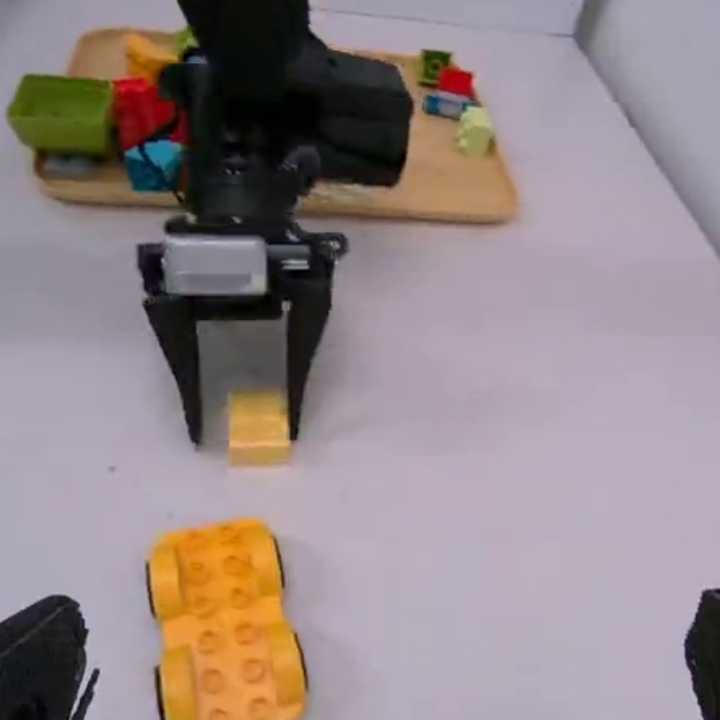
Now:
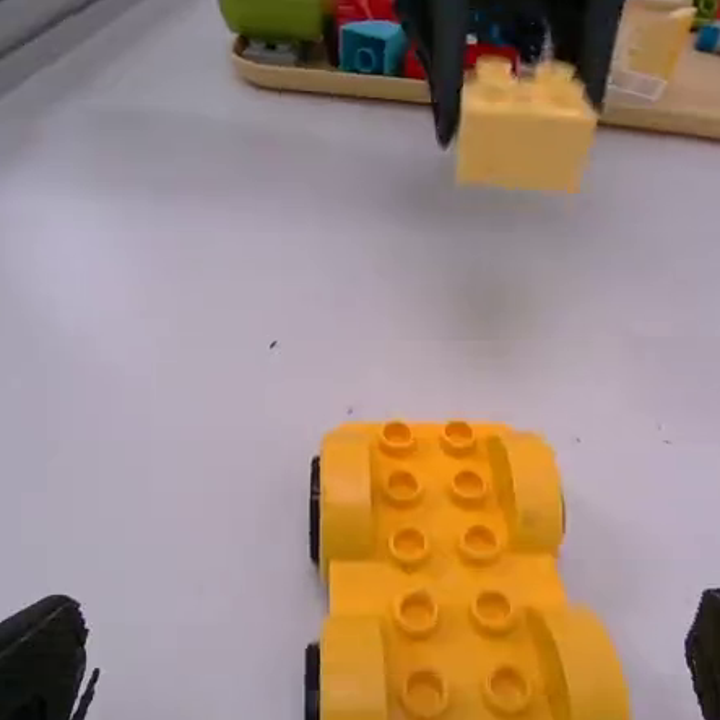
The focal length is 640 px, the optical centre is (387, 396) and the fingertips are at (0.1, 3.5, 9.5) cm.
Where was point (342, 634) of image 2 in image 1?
[171, 658]
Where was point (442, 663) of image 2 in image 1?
[220, 662]
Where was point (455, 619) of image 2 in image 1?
[226, 639]
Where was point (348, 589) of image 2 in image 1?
[172, 634]
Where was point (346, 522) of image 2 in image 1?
[167, 598]
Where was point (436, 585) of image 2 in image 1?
[216, 623]
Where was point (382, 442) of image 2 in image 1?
[184, 546]
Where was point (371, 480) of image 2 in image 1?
[178, 571]
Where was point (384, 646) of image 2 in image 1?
[192, 659]
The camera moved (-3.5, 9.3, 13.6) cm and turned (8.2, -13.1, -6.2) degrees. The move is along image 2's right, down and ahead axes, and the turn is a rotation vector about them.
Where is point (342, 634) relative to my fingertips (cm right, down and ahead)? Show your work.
Same point in image 1: (171, 658)
Lens distortion: small
With the camera's turn undone = (171, 658) rotated by (-8.2, 13.1, 6.2) degrees = (284, 736)
Parallax in y = 736 - 634 = 102 px
Pixels from centre = 736 - 396 = 340 px
Depth = (focal length · move down - pixels from centre · move ahead) / parallax = (640 · 9.3 - 340 · 13.6) / 102 = (5952 - 4624) / 102 = 1328 / 102 = 13.0 cm
Right of the camera = (x - centre x) · depth / focal length = (342 - 387) · 13.0 / 640 = -0.9 cm
Down from the camera = (y - centre y) · depth / focal length = (634 - 396) · 13.0 / 640 = 4.8 cm
From the fingertips = (right, down, depth) - fingertips = (-0.9, 4.8, 13.0) - (0.1, 3.5, 9.5) = (-1.0, 1.3, 3.5) cm
Would closing now pinch that exact spot? no
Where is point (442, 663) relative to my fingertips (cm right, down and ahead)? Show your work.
Same point in image 1: (220, 662)
Lens distortion: small
With the camera's turn undone = (220, 662) rotated by (-8.2, 13.1, 6.2) degrees = (330, 751)
Parallax in x = 330 - 442 = -112 px
Pixels from centre = 330 - 387 = -57 px
Depth = (focal length · move right - pixels from centre · move ahead) / parallax = (640 · (-3.5) - (-57) · 13.6) / (-112) = (-2240 - (-775.2)) / (-112) = -1464.8 / (-112) = 13.1 cm
Right of the camera = (x - centre x) · depth / focal length = (442 - 387) · 13.1 / 640 = 1.1 cm
Down from the camera = (y - centre y) · depth / focal length = (663 - 396) · 13.1 / 640 = 5.5 cm
From the fingertips = (right, down, depth) - fingertips = (1.1, 5.5, 13.1) - (0.1, 3.5, 9.5) = (1.0, 2.0, 3.6) cm
Would closing now pinch that exact spot? no
